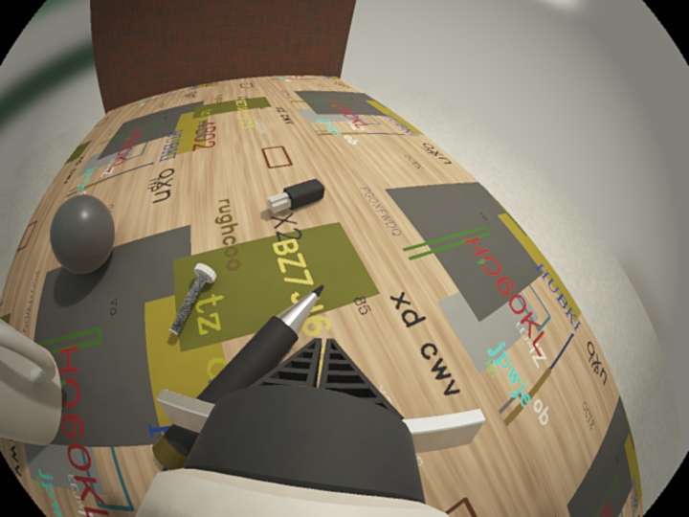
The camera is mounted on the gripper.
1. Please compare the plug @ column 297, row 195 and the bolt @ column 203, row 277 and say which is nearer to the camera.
The bolt is nearer the lens.
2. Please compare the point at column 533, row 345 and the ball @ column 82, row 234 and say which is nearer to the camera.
The ball @ column 82, row 234 is nearer the lens.
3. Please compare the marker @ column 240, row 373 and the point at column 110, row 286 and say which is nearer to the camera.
The marker @ column 240, row 373 is nearer the lens.
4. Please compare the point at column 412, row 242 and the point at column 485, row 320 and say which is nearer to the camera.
The point at column 485, row 320 is nearer the lens.
